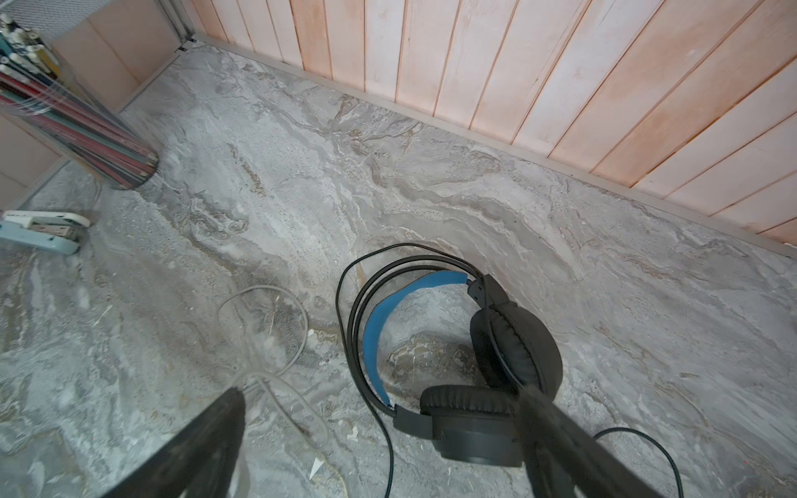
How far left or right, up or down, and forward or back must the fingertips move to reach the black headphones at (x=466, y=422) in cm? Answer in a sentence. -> The fingertips will meet the black headphones after a gripper-frame move of 7.7 cm to the right, 14.8 cm down and 8.6 cm forward.
